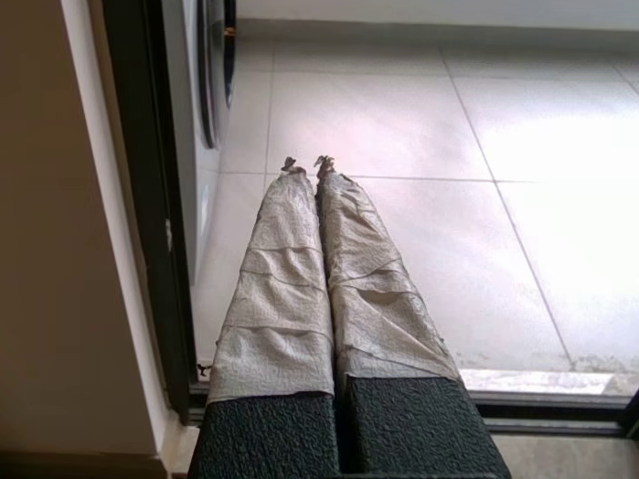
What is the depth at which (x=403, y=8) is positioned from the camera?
2140 mm

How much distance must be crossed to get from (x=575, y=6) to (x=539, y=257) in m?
1.232

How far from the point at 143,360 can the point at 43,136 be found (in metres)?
0.344

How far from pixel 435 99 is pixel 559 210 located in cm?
53.2

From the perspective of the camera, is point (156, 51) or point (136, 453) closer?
point (156, 51)

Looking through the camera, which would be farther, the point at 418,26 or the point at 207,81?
the point at 418,26

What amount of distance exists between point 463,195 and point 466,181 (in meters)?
0.056

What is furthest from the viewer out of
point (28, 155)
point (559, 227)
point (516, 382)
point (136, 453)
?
point (559, 227)

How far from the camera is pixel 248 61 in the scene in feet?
6.524

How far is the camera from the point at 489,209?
1503 mm

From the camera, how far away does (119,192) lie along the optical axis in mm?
582

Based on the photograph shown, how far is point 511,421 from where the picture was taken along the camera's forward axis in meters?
1.037

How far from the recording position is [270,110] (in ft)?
5.775

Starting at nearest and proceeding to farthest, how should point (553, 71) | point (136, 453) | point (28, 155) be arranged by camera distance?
1. point (28, 155)
2. point (136, 453)
3. point (553, 71)

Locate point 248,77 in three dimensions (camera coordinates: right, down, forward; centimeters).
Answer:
(-23.3, -53.1, 189.8)

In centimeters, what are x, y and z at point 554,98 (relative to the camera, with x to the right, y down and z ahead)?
(72.2, -43.8, 187.3)

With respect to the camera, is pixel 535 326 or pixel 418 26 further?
pixel 418 26

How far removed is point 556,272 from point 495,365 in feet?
1.073

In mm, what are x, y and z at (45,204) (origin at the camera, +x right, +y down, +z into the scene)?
(-241, -31, 497)

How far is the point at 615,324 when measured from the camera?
4.235 feet

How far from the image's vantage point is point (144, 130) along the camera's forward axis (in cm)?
55.7

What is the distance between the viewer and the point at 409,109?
1.797 m

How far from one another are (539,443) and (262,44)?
5.264ft
